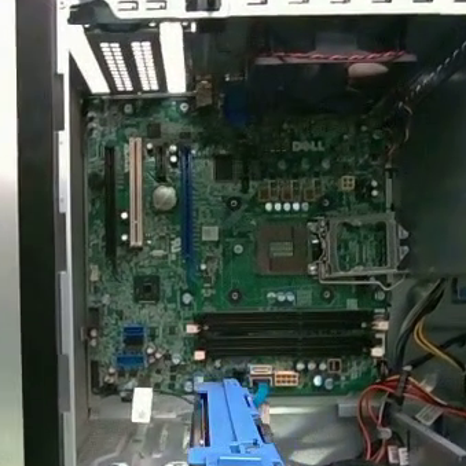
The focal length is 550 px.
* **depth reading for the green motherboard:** 45.0 centimeters
